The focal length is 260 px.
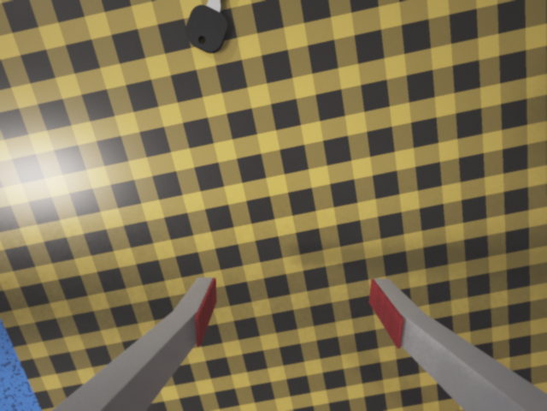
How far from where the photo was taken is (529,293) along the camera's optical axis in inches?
6.91

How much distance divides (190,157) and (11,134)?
0.341 feet

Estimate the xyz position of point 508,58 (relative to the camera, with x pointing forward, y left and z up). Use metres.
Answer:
(0.148, -0.132, 0.083)

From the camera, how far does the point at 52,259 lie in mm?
168

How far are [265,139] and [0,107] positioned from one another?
15.3 cm

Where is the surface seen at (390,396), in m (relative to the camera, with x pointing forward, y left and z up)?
(0.190, -0.084, -0.138)

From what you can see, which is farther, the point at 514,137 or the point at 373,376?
the point at 373,376

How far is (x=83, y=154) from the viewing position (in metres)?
0.156

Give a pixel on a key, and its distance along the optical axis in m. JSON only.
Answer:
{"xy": [207, 26], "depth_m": 0.140}

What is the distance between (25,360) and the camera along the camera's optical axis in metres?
0.182

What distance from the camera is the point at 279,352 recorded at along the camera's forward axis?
18.2 cm

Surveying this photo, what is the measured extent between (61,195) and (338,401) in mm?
232

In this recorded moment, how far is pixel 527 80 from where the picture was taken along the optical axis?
0.150 meters

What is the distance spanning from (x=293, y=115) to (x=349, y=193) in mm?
58

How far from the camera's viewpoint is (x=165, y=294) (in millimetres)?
173

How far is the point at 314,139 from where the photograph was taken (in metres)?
0.155

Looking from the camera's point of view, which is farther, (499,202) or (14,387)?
(14,387)
